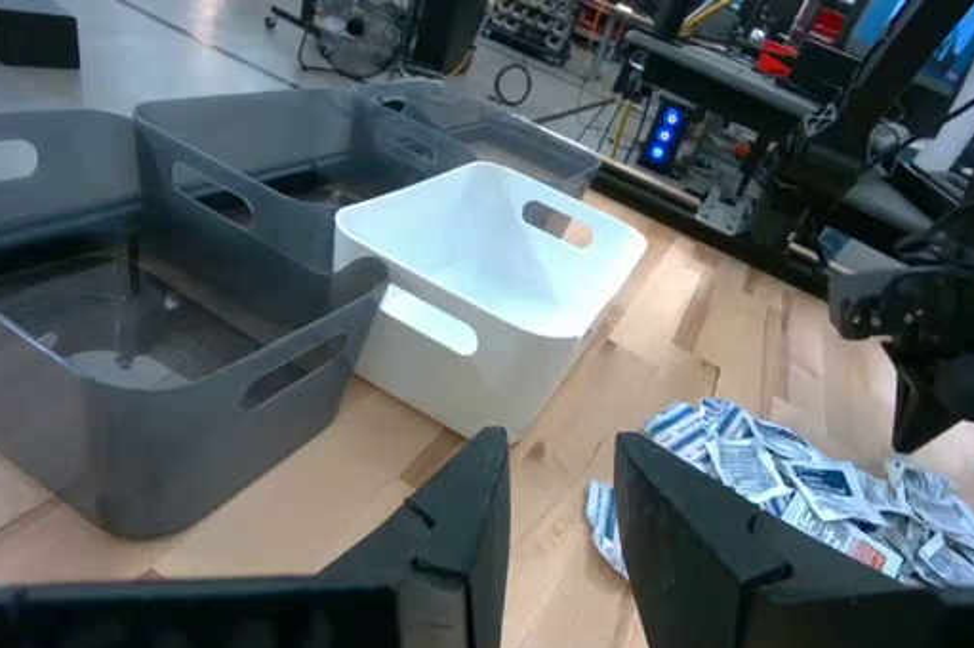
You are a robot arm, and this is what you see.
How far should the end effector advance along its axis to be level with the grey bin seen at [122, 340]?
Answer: 22 cm ahead.
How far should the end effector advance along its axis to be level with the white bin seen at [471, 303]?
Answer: 18 cm ahead.
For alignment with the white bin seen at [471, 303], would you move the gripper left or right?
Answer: Looks like left.
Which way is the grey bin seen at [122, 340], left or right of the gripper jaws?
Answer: The grey bin seen at [122, 340]? left.
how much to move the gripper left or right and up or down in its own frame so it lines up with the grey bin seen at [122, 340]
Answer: Shift 22 cm left and 6 cm down.
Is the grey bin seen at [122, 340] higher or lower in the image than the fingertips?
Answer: The grey bin seen at [122, 340] is higher in the image.
